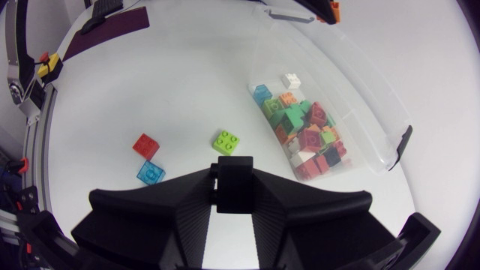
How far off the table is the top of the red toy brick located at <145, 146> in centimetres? ~2.1 cm.
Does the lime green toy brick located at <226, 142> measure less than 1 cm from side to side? No.
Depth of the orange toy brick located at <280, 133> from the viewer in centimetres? ~29.2 cm.
